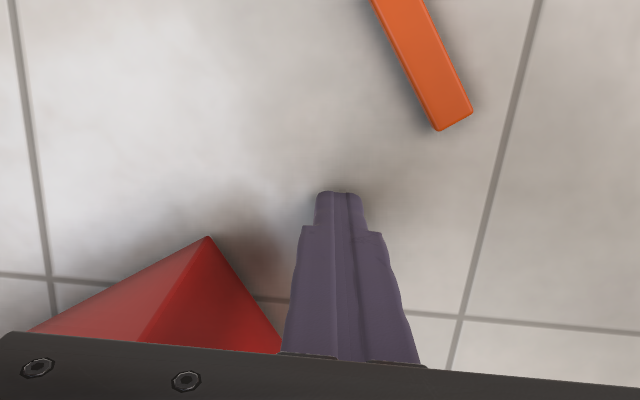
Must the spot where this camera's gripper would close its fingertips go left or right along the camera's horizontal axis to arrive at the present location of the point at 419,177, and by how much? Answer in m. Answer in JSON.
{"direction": "right", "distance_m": 0.039}

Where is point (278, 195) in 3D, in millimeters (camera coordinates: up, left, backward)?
(2, 20, -205)

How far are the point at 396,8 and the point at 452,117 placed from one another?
1.98 inches

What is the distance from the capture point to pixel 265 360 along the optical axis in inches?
2.94

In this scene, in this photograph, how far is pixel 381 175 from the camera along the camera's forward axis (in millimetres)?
201

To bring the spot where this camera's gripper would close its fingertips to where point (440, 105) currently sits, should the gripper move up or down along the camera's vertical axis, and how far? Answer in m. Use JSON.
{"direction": "up", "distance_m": 0.047}

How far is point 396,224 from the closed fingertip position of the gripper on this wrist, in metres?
0.03

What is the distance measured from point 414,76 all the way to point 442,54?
0.01 meters

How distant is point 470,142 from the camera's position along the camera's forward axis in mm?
195

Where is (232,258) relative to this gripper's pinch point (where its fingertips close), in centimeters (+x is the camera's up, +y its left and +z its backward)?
(-2.3, 5.3, -0.9)

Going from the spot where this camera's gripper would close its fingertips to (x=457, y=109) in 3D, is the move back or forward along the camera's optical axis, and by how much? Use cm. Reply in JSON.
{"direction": "back", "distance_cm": 2.8}

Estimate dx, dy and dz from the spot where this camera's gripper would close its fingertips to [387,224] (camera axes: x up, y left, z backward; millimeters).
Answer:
(-5, -25, -1)

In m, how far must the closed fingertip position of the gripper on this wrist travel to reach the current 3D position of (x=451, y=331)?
0.09

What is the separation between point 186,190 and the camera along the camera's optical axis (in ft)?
0.67

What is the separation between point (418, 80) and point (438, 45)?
0.051ft

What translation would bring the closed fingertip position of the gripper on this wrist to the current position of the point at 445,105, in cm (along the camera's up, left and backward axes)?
(4.7, -4.5, 2.8)

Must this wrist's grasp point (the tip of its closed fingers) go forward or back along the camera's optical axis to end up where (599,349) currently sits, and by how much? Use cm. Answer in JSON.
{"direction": "forward", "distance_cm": 2.4}

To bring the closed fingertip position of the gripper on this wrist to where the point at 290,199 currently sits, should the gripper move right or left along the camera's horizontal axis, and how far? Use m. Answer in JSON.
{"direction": "left", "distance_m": 0.023}

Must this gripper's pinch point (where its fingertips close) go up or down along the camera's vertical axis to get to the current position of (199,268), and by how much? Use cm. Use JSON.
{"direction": "down", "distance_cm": 2.3}

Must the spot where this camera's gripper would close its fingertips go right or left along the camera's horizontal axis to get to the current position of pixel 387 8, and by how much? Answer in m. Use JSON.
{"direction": "right", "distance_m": 0.018}
